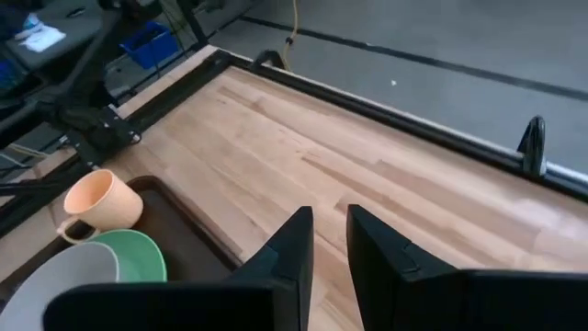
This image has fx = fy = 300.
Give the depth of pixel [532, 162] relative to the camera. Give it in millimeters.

~389 mm

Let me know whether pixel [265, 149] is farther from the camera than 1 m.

No

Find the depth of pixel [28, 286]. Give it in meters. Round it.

~0.41 m

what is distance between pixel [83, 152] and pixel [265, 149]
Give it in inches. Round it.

~17 in

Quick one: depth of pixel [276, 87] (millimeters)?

~698 mm

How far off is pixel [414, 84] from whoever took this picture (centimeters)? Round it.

~185 cm

